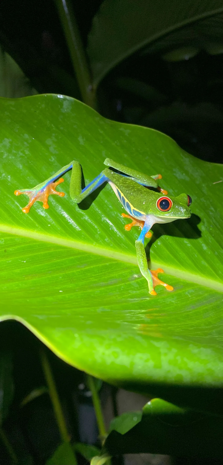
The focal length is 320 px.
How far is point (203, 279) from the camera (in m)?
0.17
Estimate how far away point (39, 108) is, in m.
0.18
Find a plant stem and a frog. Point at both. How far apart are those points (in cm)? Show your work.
Plant stem: at (54, 397), depth: about 23.0 cm
Frog: at (131, 200), depth: about 18.0 cm
Gap in the image plane: about 14.5 cm
Depth gap = 23.0 - 18.0 = 5.0 cm
Total distance = sqrt(gap in the image plane^2 + depth gap^2) = sqrt(14.5^2 + 5.0^2) = 15.3 cm
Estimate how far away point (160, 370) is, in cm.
10.1
